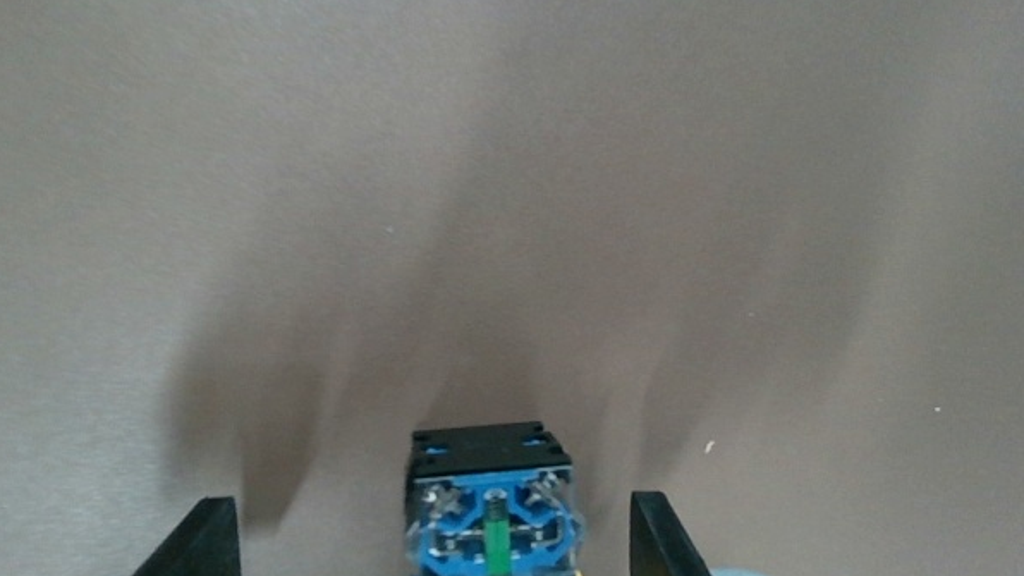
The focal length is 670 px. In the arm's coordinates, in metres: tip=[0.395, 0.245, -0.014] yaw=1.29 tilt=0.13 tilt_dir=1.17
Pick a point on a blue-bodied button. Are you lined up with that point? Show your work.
Blue-bodied button: pixel (495, 544)
Going straight down, the gripper lands at: (438, 510)
Offset right in the picture ≈ 0.010 m
Offset up in the picture ≈ 0.006 m (as if seen from straight overhead; perspective puts the point's pixel below the landing spot)
Picture right, in the arm's axes = (cos(yaw), sin(yaw)) = (cos(1.29), sin(1.29)) = (0.277, 0.961)
Picture up, in the arm's axes = (-sin(yaw), cos(yaw)) = (-0.961, 0.277)
Move = offset right × picture right + offset up × picture up = 0.010 × (0.277, 0.961) + 0.006 × (-0.961, 0.277) = (-0.003, 0.011) m
Goal = tip + move = (0.395, 0.245) + (-0.003, 0.011) = (0.392, 0.256) m
Distance to move = √((-0.003)² + 0.011²) = 0.011 m
Lined up (within 0.02 m)? 0.011 < 0.02, so yes
